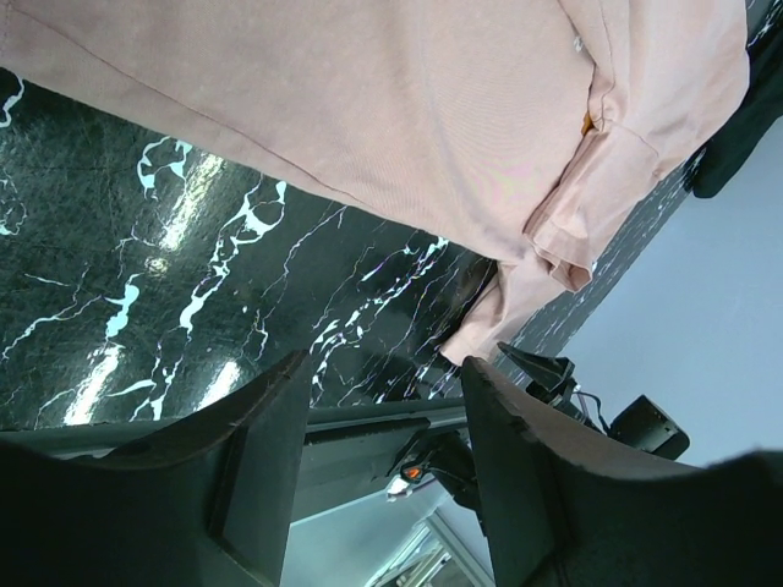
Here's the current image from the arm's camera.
- Left or right: which way must the jaws travel to line up with the pink cloth at (431, 115)?
Options: left | right
- right
- would 10 inches of forward travel leave the gripper short of the pink cloth at (431, 115)
Options: No | Yes
- No
